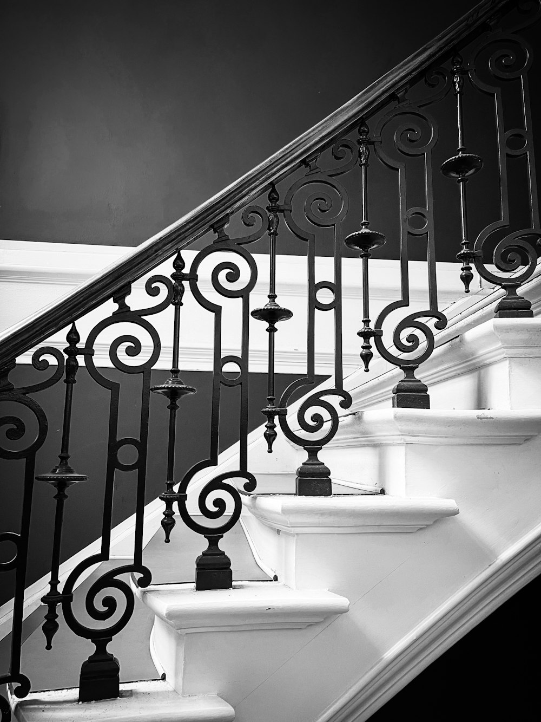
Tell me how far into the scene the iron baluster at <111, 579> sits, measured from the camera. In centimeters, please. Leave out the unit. 170.8
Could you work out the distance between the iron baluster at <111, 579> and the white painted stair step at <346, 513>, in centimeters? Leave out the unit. 48.6
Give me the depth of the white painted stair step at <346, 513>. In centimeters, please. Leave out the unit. 167.0
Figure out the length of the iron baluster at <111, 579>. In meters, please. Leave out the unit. 0.857
